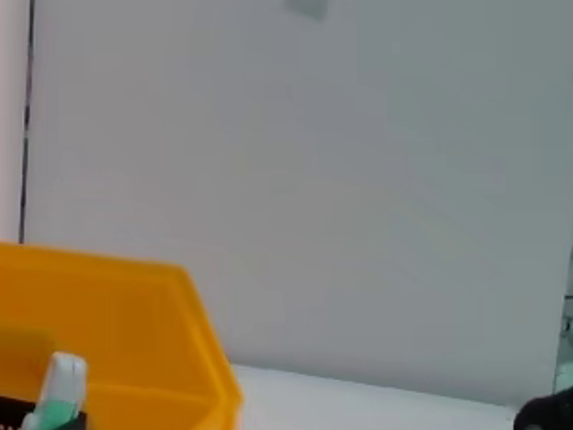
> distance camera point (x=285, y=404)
About 28.9 inches from the camera.
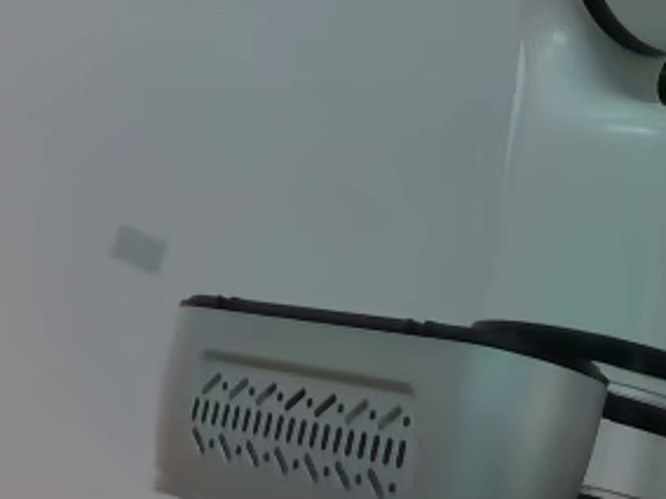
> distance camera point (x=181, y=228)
About 32.4 inches from the camera.
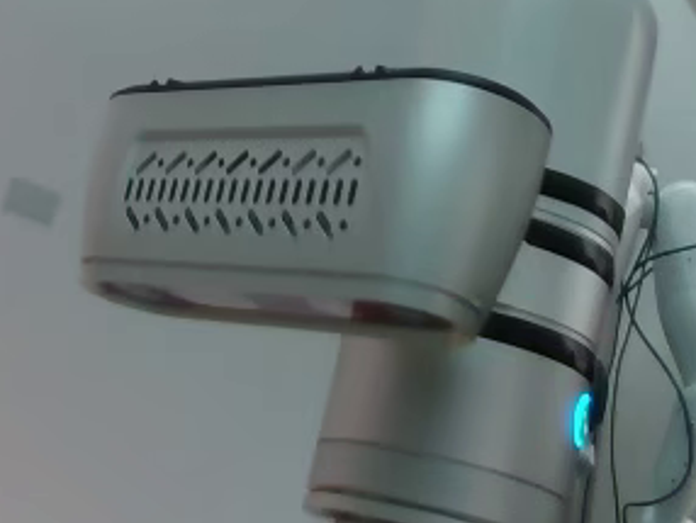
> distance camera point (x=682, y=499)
About 92.1 inches from the camera.
